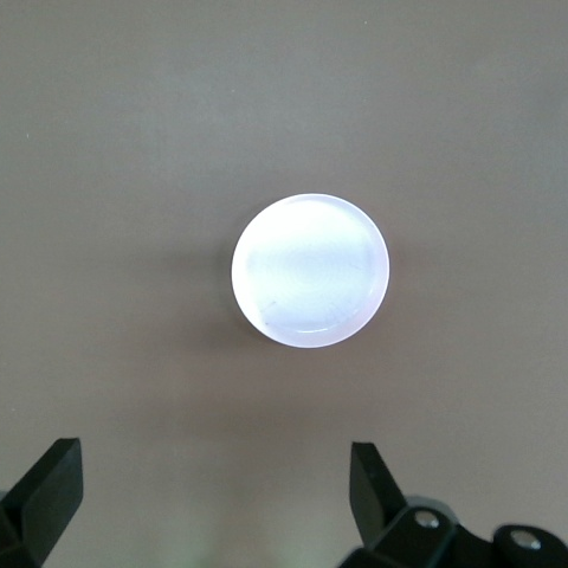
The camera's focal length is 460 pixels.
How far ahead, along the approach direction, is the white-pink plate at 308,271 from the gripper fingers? About 39.5 cm
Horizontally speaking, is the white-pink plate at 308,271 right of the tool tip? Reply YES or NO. YES
